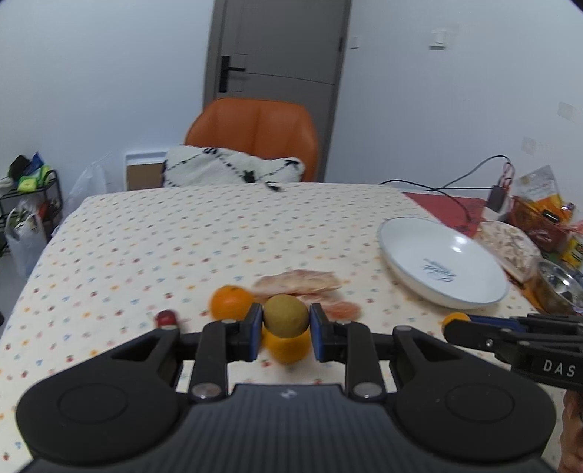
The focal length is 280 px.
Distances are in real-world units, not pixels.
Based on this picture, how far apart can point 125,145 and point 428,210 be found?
1682 millimetres

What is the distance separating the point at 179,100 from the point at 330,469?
1790 millimetres

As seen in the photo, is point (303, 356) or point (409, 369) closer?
point (409, 369)

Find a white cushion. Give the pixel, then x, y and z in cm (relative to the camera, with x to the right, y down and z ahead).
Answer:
[231,170], at (-19.5, -21.9, 87.5)

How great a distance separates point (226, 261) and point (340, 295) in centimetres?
14.3

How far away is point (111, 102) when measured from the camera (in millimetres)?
1261

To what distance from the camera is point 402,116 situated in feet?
4.031

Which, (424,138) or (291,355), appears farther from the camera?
(424,138)

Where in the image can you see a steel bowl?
[561, 282]

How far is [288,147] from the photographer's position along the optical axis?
958 millimetres

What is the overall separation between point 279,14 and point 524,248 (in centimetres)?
178.4

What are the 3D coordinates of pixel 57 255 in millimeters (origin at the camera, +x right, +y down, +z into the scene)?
(-325, 24, 279)

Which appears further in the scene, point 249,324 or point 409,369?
point 249,324

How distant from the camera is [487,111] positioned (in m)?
0.772

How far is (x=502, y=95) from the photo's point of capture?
687mm

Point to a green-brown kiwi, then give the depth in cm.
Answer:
[286,315], 13.9 cm

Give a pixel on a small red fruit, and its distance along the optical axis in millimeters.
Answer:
(166, 318), 213 millimeters

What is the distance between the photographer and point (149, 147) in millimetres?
1511

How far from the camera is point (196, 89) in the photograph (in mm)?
1438

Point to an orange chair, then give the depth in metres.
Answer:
[254,134], 0.984 metres

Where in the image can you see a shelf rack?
[27, 197]

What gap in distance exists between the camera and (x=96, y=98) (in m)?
1.205

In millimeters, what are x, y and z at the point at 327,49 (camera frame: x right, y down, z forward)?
(243, -1267, 1545)
